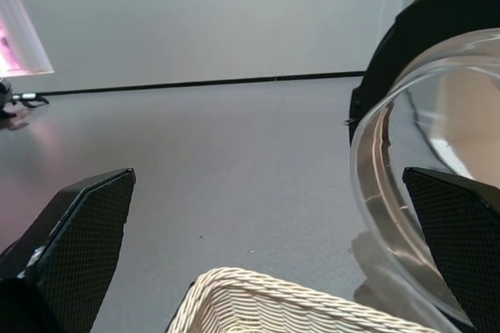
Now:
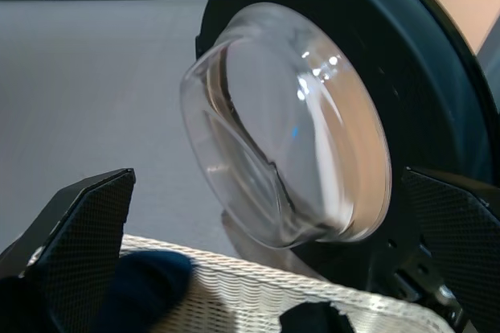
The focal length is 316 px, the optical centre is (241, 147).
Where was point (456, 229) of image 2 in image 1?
on the gripper
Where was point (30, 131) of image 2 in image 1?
[157, 194]
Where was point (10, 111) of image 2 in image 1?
[142, 176]
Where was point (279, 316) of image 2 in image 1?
out of view
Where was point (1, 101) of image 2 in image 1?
[135, 168]
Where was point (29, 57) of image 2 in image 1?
[159, 132]
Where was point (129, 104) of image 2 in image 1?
[247, 172]
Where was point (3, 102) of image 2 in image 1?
[137, 169]
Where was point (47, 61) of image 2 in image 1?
[173, 135]
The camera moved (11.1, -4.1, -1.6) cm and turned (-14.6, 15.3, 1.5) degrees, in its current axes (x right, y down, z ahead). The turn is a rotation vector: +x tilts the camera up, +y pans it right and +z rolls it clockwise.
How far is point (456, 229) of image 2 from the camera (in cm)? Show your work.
Same point in image 1: it moves with the camera, so can't triangulate
Estimated depth ≈ 8.0 cm
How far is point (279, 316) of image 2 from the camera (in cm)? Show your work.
Same point in image 1: out of view, so can't triangulate
Estimated depth ≈ 32.3 cm
